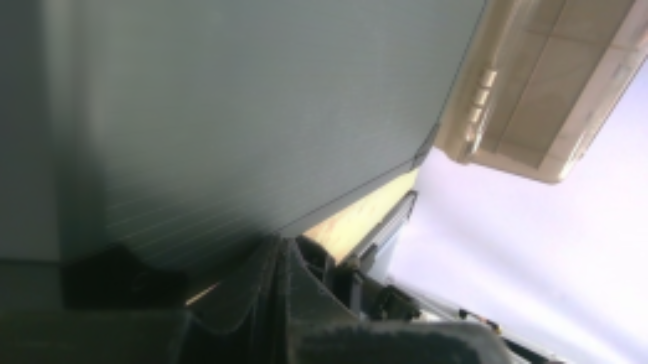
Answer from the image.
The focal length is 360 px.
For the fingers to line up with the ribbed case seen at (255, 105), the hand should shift 0.2 inches to the left.
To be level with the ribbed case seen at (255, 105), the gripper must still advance 0.4 inches.
